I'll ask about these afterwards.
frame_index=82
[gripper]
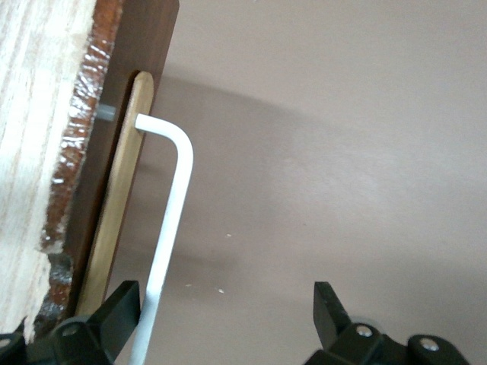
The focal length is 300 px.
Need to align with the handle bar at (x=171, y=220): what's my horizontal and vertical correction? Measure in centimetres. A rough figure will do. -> 2 to the left; 5 up
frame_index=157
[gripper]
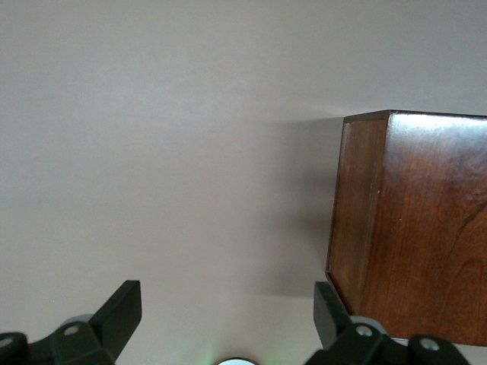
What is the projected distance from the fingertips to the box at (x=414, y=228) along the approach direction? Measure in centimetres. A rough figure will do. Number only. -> 25
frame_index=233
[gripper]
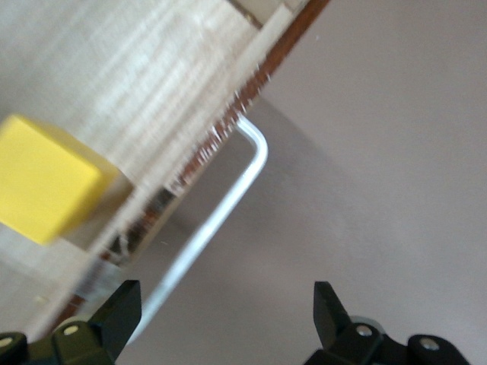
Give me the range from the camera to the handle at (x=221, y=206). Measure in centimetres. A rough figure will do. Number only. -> 33
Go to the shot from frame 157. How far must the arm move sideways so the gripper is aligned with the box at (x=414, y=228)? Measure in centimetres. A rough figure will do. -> 25 to the right
